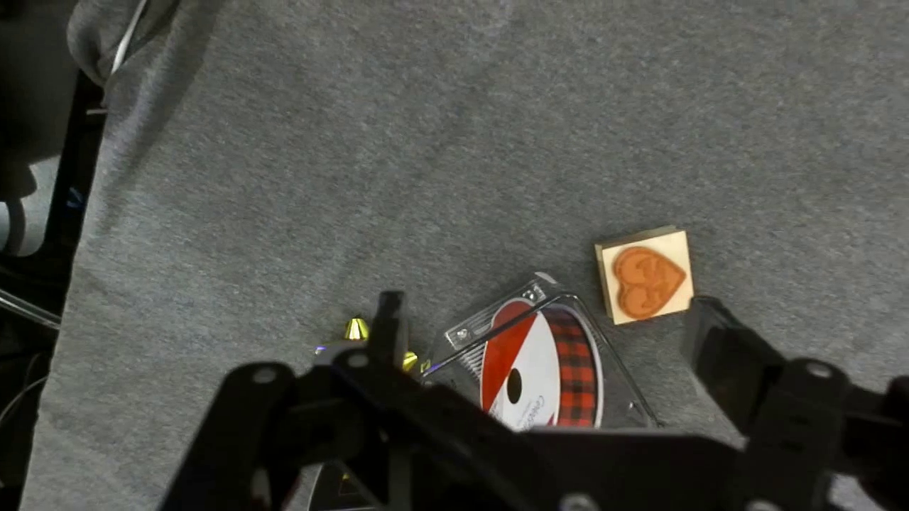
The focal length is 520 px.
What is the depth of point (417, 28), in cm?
30.3
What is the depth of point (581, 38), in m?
0.304
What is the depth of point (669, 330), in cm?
35.7
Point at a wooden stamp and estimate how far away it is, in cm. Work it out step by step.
Location: (642, 261)
Edge pixels: (602, 283), (690, 265)
Size in pixels = √((690 - 602)² + (283 - 265)²) = 90 px
True size ≈ 5.4 cm
Depth = focal length × true size / size in pixels = 520 × 5.4 / 90 = 31.2 cm
